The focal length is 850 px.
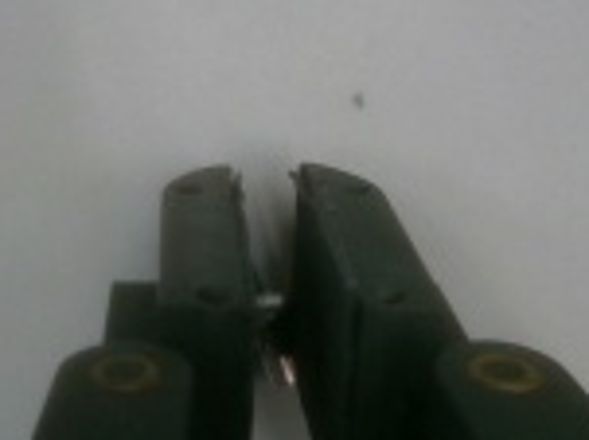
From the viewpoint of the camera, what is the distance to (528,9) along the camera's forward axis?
4.74 inches

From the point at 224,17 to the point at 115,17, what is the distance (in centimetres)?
1.5

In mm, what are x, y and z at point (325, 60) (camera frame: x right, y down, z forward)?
(4, -22, 117)

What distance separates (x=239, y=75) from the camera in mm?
116

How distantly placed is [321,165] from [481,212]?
2.2cm

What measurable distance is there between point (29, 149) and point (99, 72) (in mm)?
14

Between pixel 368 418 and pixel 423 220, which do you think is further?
pixel 423 220

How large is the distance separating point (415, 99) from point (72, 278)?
52 millimetres

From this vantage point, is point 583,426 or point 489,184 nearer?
point 583,426

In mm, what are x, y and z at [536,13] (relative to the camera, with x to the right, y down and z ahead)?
(33, -29, 120)

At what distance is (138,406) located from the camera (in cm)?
6.1

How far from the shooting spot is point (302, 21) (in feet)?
0.385

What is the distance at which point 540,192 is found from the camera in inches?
4.66

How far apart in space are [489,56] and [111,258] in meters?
0.058

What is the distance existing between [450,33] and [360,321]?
6.1cm

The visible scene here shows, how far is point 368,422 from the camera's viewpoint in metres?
0.073

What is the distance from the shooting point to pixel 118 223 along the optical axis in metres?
0.113

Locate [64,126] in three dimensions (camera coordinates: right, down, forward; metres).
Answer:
(-0.032, -0.013, 0.113)

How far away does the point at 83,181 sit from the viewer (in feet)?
0.371

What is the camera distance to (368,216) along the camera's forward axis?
0.086 metres
